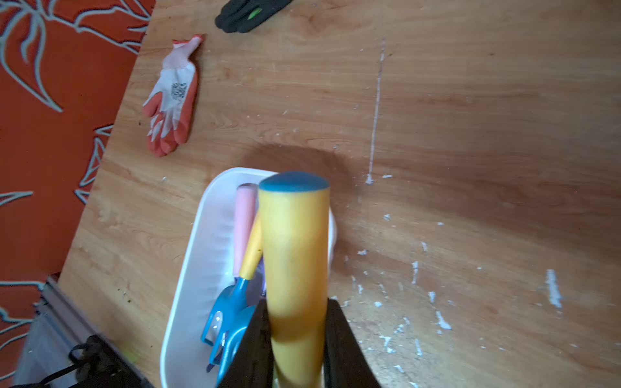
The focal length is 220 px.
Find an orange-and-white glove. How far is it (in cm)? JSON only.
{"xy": [167, 107], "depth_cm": 39.8}
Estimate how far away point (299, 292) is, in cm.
6.4
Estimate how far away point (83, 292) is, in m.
0.415
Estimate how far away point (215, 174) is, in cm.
34.3
